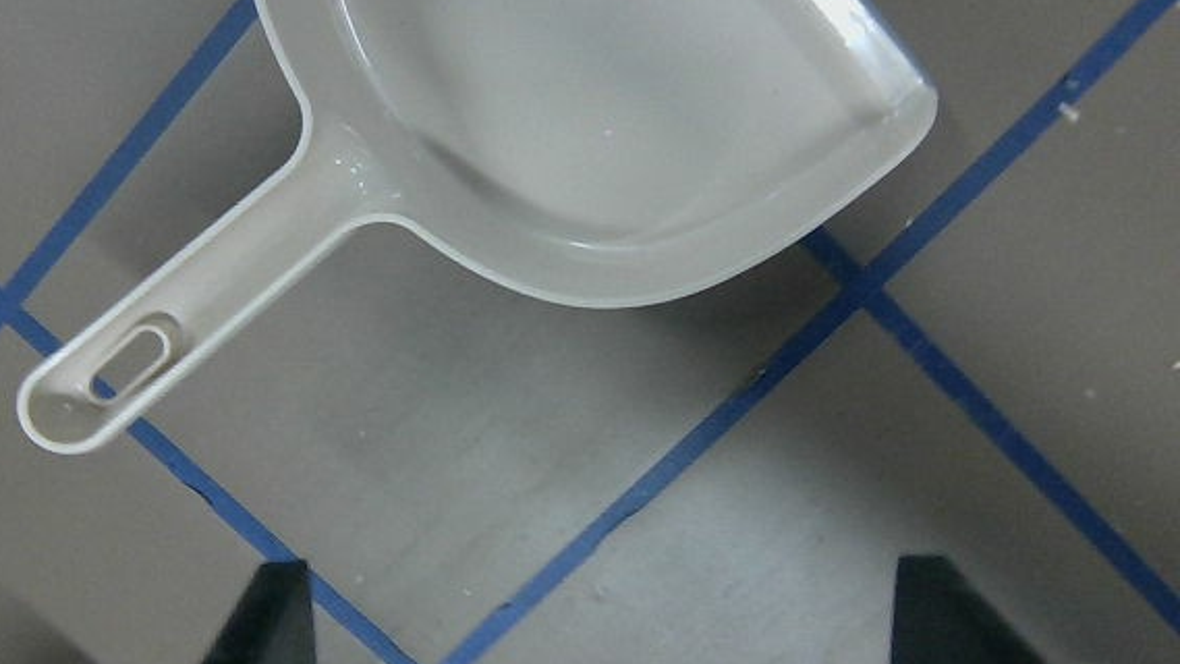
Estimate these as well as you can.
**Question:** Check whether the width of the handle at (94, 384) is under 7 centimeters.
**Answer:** yes

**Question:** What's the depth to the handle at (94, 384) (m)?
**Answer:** The handle at (94, 384) sits about 0.309 meters away.

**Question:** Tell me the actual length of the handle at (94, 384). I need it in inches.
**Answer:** Roughly 5.2 inches.

